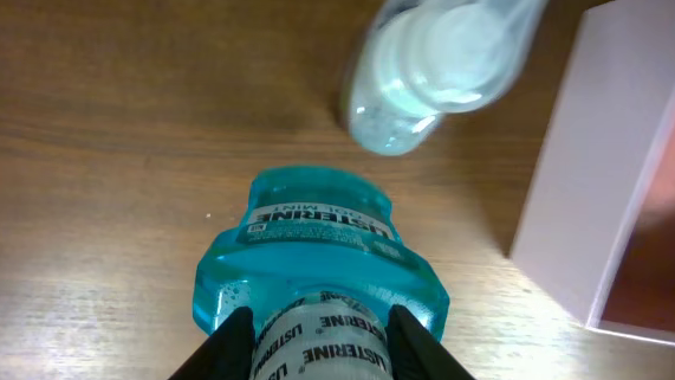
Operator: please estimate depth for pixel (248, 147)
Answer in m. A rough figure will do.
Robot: 0.28m
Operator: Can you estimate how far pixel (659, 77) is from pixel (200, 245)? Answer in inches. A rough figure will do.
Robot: 12in
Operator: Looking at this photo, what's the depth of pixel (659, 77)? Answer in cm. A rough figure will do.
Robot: 20cm
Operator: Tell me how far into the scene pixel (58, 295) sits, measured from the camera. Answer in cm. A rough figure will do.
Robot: 29cm
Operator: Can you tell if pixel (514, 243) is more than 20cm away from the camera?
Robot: yes
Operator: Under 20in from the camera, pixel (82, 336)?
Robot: yes
